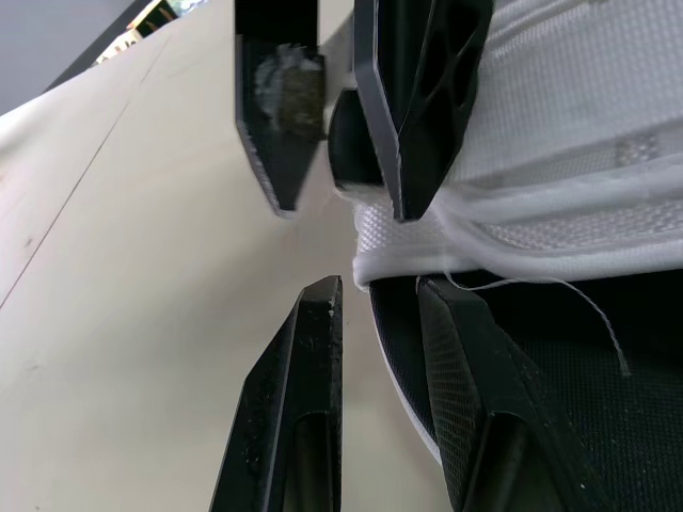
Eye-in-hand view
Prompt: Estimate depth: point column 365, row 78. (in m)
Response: 0.081

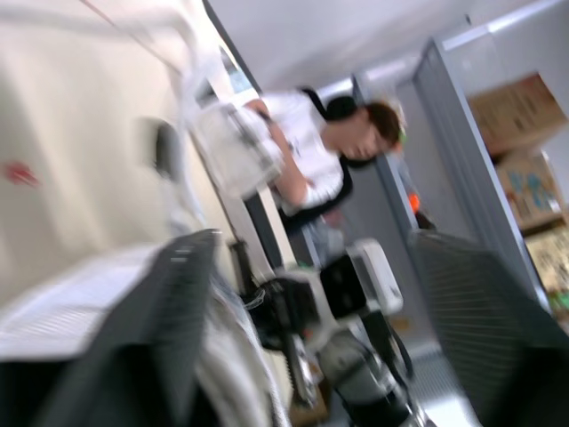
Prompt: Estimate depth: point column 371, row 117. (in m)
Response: 1.238

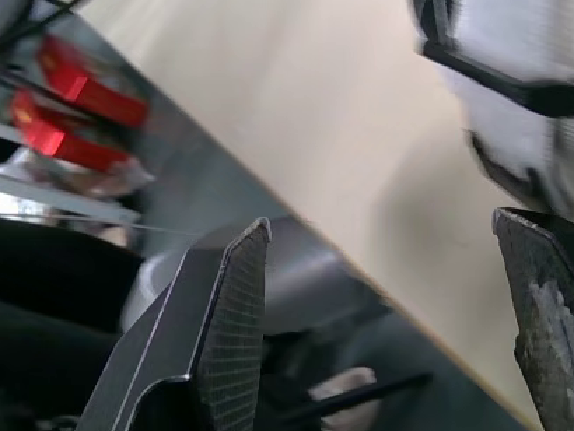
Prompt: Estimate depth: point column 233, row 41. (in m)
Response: 0.217

